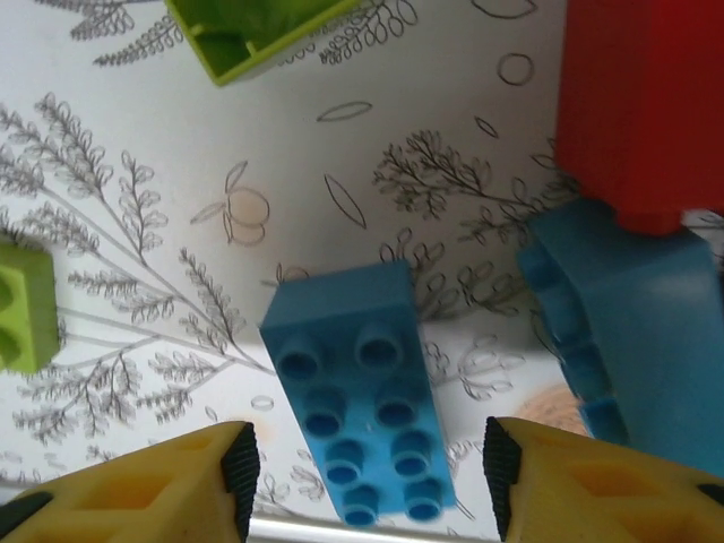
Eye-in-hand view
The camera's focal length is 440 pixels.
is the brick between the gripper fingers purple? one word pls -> Blue
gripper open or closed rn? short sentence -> The gripper is open.
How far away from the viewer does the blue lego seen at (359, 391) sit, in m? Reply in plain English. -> Looks like 0.093 m.
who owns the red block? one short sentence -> I can't tell who owns it from the photo.
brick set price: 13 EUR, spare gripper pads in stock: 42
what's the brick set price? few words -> 13 EUR
